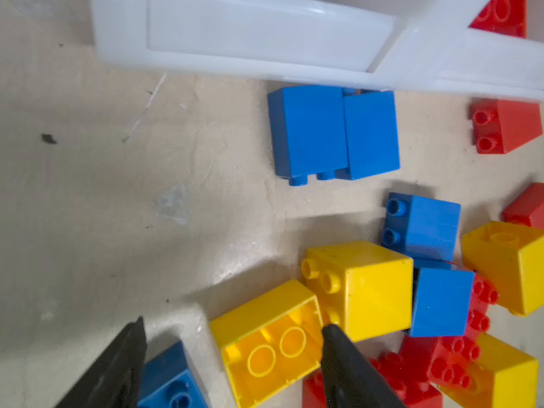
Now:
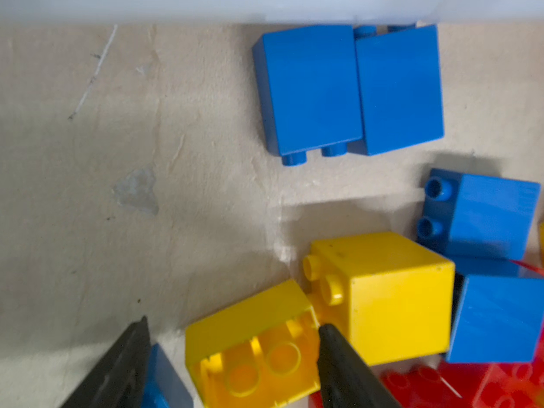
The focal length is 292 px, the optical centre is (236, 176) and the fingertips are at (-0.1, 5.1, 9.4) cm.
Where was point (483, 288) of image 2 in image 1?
[431, 278]
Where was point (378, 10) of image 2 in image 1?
[362, 80]
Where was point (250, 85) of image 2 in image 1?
[264, 123]
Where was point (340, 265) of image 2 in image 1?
[335, 262]
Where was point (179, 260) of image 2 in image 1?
[204, 264]
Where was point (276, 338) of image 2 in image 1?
[286, 325]
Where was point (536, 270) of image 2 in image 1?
[462, 267]
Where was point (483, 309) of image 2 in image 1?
[431, 294]
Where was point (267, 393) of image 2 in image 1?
[280, 373]
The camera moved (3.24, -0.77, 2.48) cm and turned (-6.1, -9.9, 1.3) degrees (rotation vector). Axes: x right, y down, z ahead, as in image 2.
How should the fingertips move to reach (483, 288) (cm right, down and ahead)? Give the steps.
Same point in image 1: (431, 278)
Lens distortion: small
Without the rotation = (431, 278) rotated by (6.1, 9.9, -1.3) degrees = (508, 251)
Disparity in y = 251 − 288 = -37 px
Pixels from centre = 251 − 176 = 75 px
Depth = (focal length × move down − pixels from centre × move ahead) ÷ disparity = (292 × (-0.77) − 75 × 2.48) ÷ (-37) = (-224.84 − 186) ÷ (-37) = -410.84 ÷ (-37) = 11.1 cm
Right of the camera ≈ 9.5 cm
Down from the camera ≈ 4.0 cm
Offset = (right, down, depth) − fingertips = (9.5, 4.0, 11.1) − (-0.1, 5.1, 9.4) = (9.6, -1.1, 1.7) cm
Would the fingertips close on that exact spot? no
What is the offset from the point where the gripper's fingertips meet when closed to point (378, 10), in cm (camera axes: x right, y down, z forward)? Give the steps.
Same point in image 1: (362, 80)
Lens distortion: small
Without the rotation = (362, 80) rotated by (6.1, 9.9, -1.3) degrees = (432, 28)
Disparity in x = 432 − 378 = 54 px
Pixels from centre = 432 − 236 = 196 px
Depth = (focal length × move right − pixels from centre × move ahead) ÷ disparity = (292 × 3.24 − 196 × 2.48) ÷ 54 = (946.08 − 486.08) ÷ 54 = 460 ÷ 54 = 8.5 cm
Right of the camera ≈ 4.2 cm
Down from the camera ≈ -4.5 cm
Offset = (right, down, depth) − fingertips = (4.2, -4.5, 8.5) − (-0.1, 5.1, 9.4) = (4.3, -9.6, -0.9) cm
Would the fingertips close on that exact spot? no
